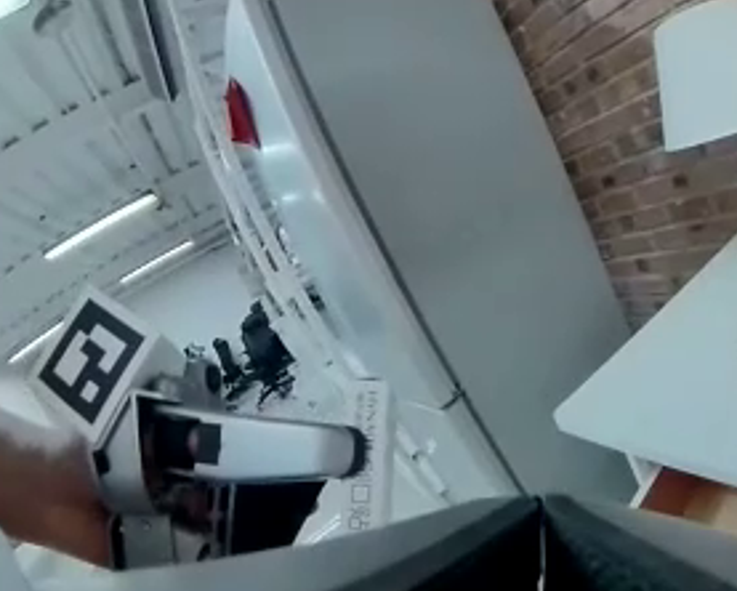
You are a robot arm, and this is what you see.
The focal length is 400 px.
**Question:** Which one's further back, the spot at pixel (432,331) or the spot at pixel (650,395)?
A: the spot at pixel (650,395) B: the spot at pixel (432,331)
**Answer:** B

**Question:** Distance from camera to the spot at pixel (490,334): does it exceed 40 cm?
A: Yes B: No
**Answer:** A

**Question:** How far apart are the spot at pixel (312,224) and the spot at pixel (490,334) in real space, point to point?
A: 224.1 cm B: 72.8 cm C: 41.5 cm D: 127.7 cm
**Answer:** C

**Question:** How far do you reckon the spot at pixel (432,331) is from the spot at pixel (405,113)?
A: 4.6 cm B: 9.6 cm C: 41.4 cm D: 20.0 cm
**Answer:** C

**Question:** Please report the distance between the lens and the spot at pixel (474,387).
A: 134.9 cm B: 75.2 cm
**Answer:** B

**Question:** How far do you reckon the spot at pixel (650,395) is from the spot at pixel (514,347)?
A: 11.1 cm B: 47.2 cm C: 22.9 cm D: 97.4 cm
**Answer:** B

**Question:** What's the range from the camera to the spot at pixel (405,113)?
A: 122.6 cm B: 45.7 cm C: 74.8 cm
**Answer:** C

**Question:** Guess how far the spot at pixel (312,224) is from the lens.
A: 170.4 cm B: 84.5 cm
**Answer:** B

